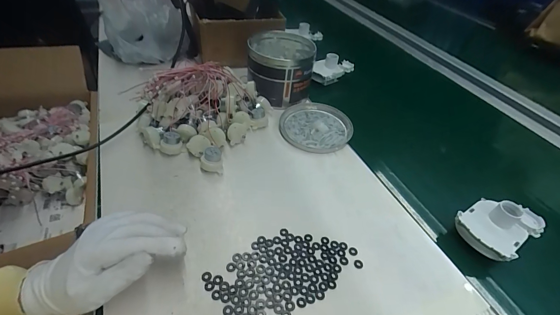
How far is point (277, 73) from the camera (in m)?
0.518
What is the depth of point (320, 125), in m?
0.520
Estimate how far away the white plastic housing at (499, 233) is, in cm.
37.2
